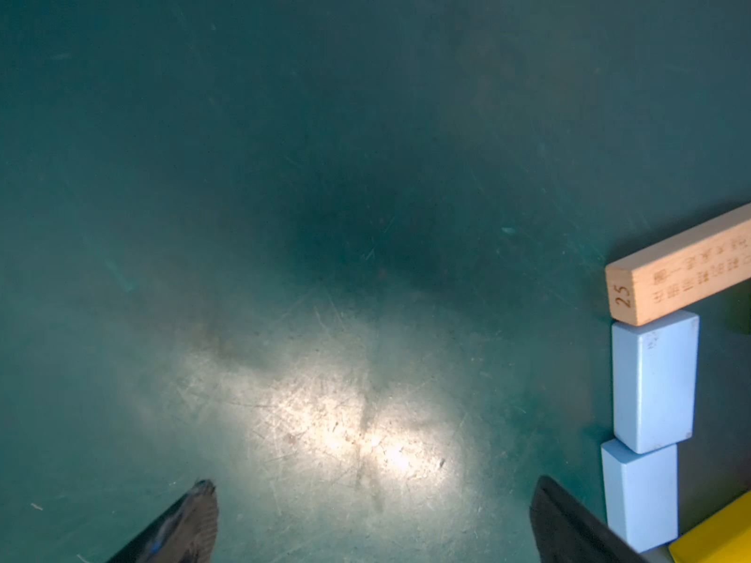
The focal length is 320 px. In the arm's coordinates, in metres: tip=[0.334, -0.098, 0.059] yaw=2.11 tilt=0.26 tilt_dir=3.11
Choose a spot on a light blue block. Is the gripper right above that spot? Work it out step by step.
Light blue block: pixel (656, 348)
Spot straight below the gripper: (362, 389)
Gap right in the picture ≈ 0.126 m
Gap up in the picture ≈ 0.017 m
Picture right, in the arm's axes = (cos(yaw), sin(yaw)) = (cos(2.11), sin(2.11)) = (-0.513, 0.858)
Picture up, in the arm's axes = (-sin(yaw), cos(yaw)) = (-0.858, -0.513)
Move = gap right · picture right + gap up · picture up = 0.126 · (-0.513, 0.858) + 0.017 · (-0.858, -0.513) = (-0.079, 0.099) m
Target = tip + move = (0.334, -0.098) + (-0.079, 0.099) = (0.255, 0.001) m
Length of the move = √((-0.079)² + 0.099²) = 0.127 m
Lined up (within 0.02 m)? 0.127 ≥ 0.02, so no
